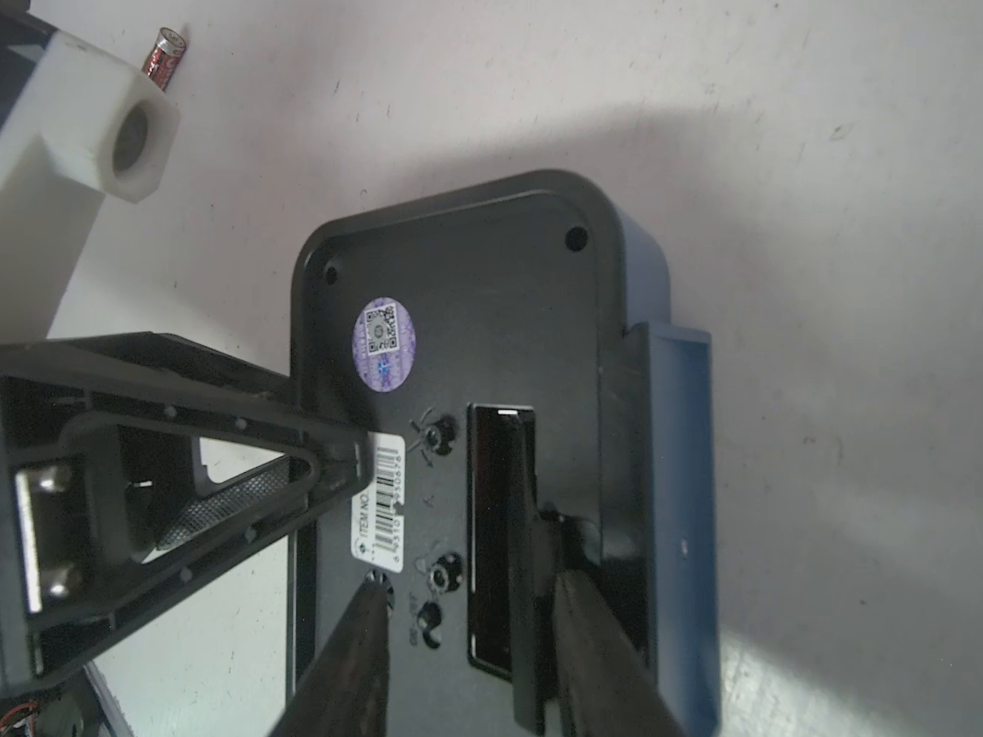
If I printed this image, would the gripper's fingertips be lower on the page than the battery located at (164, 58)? yes
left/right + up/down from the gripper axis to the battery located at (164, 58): left by 0.144 m, up by 0.083 m
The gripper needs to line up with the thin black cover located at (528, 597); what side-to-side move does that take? right by 0.020 m
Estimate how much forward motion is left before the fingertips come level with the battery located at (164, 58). 0.241 m
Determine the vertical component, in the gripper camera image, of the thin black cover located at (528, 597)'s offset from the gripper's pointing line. up by 0.003 m
